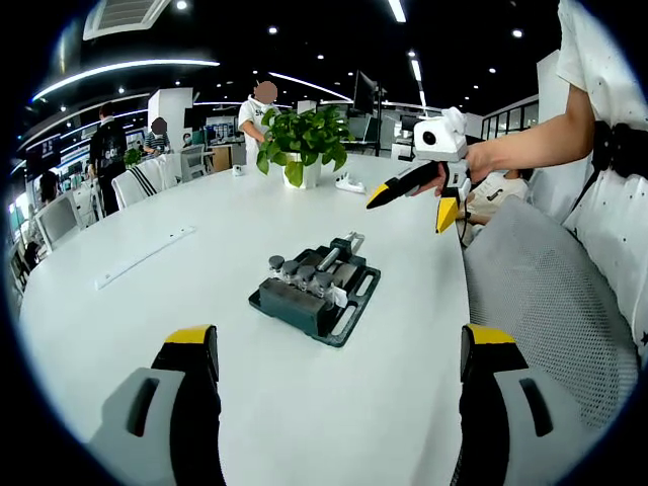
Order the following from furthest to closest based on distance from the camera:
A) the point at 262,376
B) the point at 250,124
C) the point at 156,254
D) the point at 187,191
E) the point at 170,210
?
the point at 250,124 → the point at 187,191 → the point at 170,210 → the point at 156,254 → the point at 262,376

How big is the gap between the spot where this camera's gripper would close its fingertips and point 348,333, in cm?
12.4

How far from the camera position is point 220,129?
16.227 ft

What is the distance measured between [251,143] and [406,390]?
5.520 feet

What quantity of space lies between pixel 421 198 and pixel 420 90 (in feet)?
16.31

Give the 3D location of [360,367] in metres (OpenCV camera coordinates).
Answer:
(0.028, 0.133, 0.191)

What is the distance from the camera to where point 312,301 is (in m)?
0.22

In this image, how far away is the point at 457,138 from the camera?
0.838 feet

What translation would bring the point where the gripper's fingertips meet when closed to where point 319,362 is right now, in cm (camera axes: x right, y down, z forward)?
(-1.9, 7.1, 7.8)

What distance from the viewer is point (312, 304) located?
0.21 m

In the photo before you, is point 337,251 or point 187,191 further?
point 187,191

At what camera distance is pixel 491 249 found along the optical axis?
30.7 centimetres

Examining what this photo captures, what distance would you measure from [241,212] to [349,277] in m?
0.40

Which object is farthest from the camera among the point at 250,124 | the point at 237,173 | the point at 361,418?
the point at 250,124

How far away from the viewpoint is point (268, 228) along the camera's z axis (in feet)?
1.52

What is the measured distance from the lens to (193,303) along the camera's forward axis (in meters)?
0.25

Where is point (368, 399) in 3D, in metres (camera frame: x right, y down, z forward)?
(0.032, 0.151, 0.157)

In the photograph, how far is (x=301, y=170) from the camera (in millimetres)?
670

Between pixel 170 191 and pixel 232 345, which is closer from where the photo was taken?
pixel 232 345

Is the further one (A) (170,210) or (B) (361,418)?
(A) (170,210)

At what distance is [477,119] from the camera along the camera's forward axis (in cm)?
399.4

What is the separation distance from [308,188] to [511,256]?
2.143 ft

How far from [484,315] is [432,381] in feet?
0.48

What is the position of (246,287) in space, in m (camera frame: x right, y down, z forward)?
(-0.128, 0.072, 0.290)

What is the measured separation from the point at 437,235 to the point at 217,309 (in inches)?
18.71

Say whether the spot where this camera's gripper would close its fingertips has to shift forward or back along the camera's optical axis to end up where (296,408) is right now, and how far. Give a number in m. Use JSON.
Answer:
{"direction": "forward", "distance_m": 0.030}

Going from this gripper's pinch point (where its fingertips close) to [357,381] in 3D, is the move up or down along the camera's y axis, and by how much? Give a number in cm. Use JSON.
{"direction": "down", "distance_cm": 8.2}
